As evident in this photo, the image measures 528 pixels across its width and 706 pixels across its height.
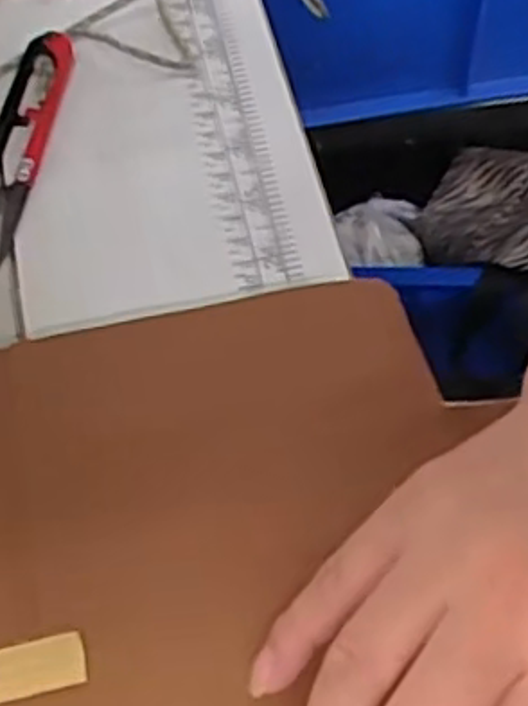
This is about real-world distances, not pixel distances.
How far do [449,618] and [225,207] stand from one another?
0.586 feet

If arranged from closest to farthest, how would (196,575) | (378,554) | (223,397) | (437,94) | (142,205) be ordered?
(378,554)
(196,575)
(223,397)
(142,205)
(437,94)

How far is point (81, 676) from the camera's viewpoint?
0.276 m

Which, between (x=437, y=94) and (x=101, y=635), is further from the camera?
(x=437, y=94)

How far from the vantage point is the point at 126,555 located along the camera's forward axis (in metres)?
0.292

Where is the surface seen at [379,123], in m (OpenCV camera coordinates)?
(0.083, -0.164, 0.724)

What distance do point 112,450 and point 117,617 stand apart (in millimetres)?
51

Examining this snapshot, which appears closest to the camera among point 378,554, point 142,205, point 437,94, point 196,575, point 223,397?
point 378,554

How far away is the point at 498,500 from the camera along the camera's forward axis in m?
0.248

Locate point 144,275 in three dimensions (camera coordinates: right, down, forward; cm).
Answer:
(-4.0, -2.6, 34.5)

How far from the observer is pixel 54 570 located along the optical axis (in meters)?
0.289

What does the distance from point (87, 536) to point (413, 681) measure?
0.108 m

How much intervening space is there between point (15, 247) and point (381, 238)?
59.2 centimetres

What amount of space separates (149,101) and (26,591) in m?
0.193

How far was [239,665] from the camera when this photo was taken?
0.914ft

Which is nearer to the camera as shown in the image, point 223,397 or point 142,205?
point 223,397

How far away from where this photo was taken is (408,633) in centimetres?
23.9

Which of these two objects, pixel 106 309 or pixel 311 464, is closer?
pixel 311 464

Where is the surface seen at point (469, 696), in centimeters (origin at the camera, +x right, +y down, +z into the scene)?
(4.7, 7.8, 22.7)

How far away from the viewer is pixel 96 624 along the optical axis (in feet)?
0.929

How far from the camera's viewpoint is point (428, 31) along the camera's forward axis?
665mm

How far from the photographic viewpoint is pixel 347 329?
0.333 meters

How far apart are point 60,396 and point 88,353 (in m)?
0.018
